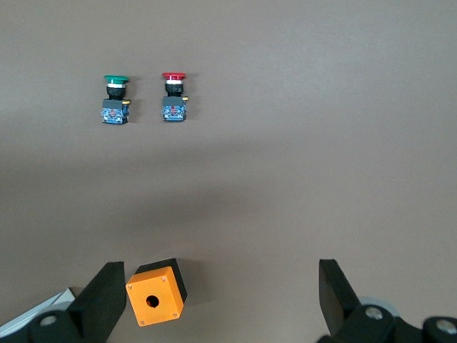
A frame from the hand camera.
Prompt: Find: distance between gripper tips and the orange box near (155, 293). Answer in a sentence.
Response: The gap is 437 millimeters.

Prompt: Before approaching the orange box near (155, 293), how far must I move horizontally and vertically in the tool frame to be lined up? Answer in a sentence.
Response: Move the gripper 131 millimeters to the left and 223 millimeters down.

